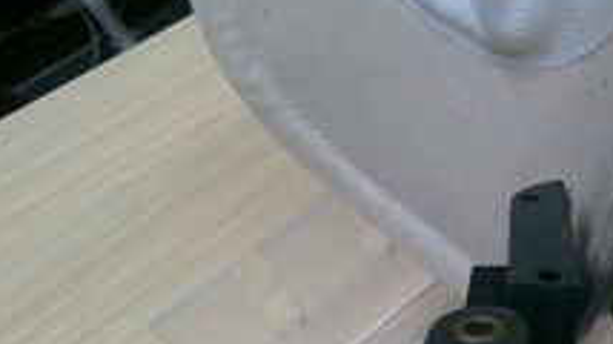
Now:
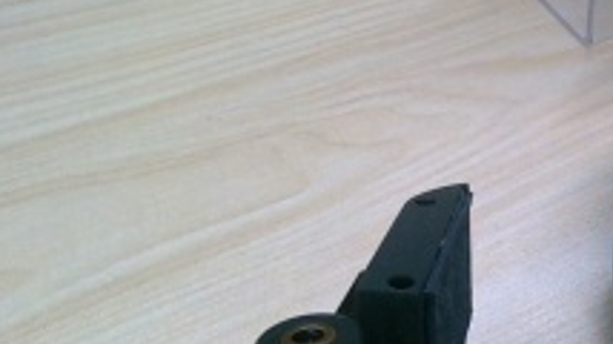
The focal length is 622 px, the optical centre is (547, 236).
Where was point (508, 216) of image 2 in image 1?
out of view
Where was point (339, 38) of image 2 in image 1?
out of view
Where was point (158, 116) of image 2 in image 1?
out of view
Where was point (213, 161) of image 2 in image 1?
out of view
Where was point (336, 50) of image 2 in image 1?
out of view
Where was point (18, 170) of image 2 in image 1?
out of view
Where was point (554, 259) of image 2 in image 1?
out of view
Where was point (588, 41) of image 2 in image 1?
out of view
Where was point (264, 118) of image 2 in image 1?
out of view
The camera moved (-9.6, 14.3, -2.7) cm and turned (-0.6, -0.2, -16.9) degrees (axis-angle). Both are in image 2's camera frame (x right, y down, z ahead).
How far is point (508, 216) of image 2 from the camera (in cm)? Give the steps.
Match in image 1: out of view, so can't triangulate
Depth ≈ 17.8 cm
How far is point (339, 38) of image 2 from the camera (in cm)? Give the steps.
Match in image 1: out of view, so can't triangulate
Depth ≈ 22.3 cm
